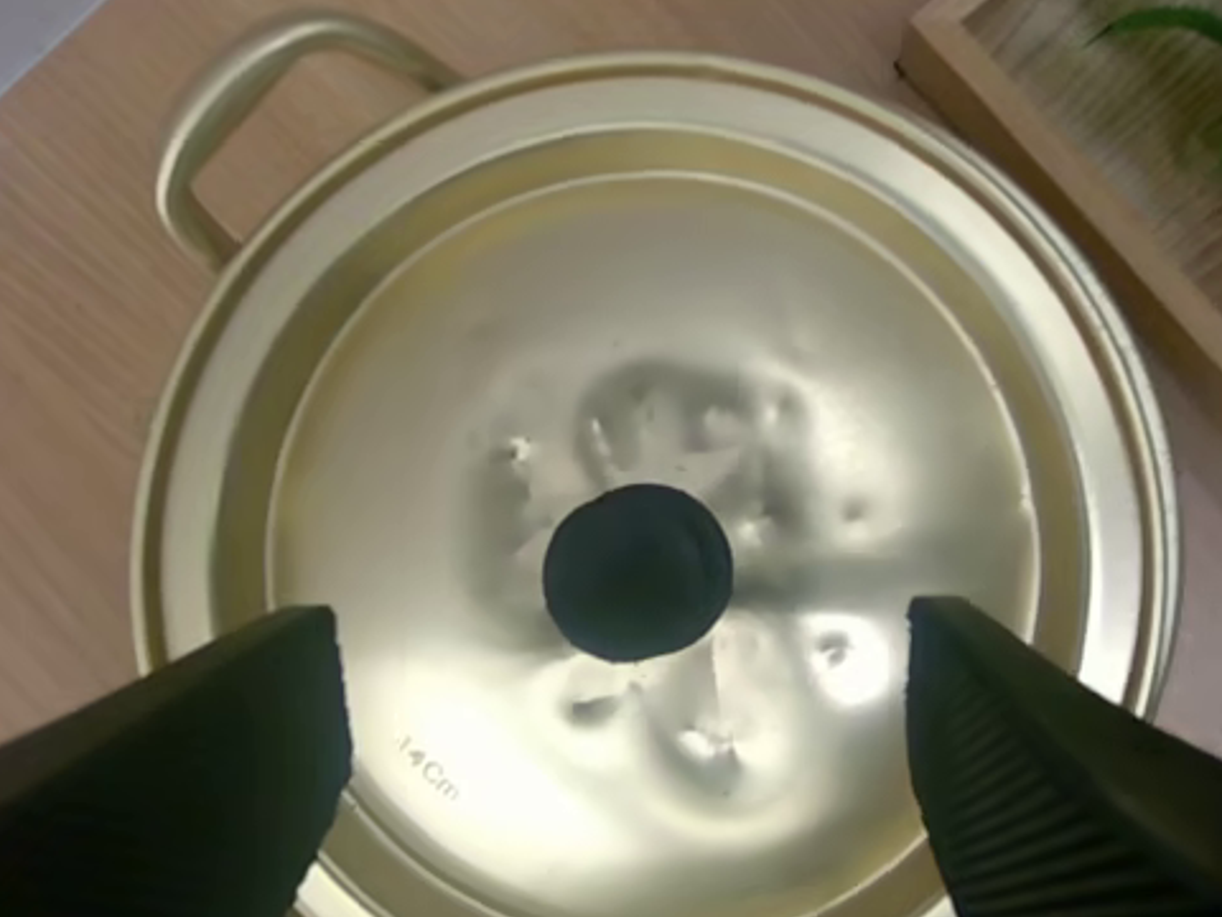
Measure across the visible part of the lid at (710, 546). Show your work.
Real span: about 17.3 cm
Edges: (133, 546), (1177, 546)
Apparent span = 1177 - 133 = 1044 px
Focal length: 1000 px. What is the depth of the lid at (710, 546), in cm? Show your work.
Distance from the camera = focal length * real span / apparent span = 1000 * 17.3 / 1044 = 16.6 cm
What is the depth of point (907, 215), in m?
0.167
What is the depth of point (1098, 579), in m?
0.165
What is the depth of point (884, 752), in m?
0.165
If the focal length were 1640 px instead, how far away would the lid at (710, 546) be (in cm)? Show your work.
Distance from the camera = focal length * real span / apparent span = 1640 * 17.3 / 1044 = 27.2 cm
